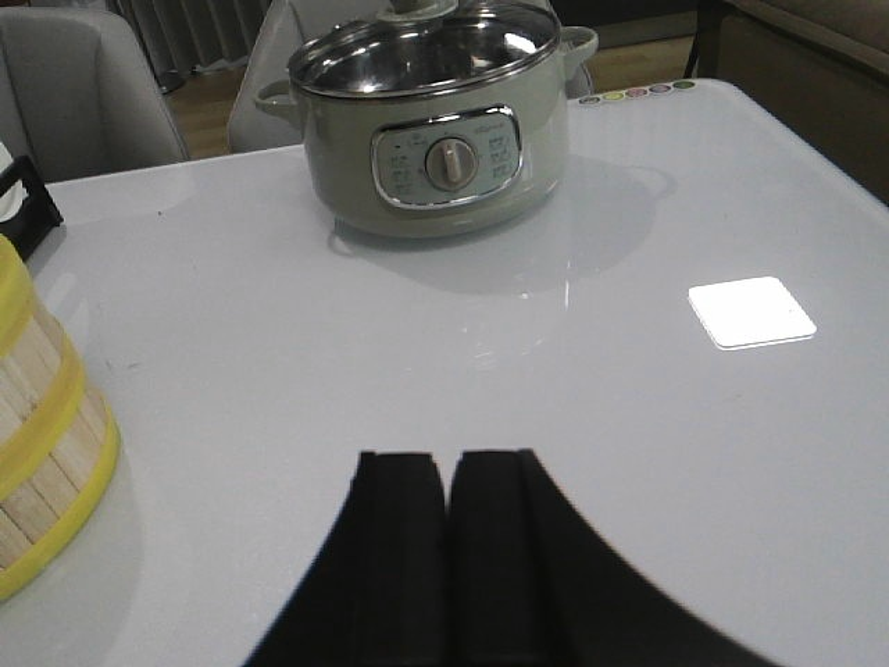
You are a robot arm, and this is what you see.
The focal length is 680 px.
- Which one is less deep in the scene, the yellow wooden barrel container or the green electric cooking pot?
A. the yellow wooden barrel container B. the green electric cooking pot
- A
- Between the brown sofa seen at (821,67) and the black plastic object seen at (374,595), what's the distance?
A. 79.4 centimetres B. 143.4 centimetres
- B
